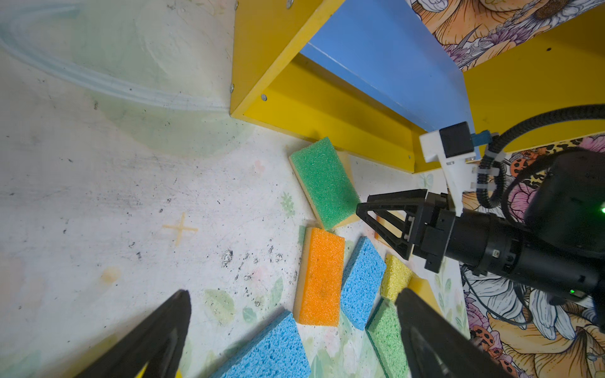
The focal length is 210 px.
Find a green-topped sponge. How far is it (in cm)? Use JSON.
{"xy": [320, 171], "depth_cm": 31.3}
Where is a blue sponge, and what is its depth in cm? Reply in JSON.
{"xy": [366, 266], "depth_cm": 37.0}
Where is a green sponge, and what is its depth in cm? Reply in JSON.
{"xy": [383, 329], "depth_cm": 35.8}
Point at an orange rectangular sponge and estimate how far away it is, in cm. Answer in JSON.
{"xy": [320, 274], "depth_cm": 29.6}
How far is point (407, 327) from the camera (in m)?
0.089
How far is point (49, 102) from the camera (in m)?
0.178
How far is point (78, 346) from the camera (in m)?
0.165
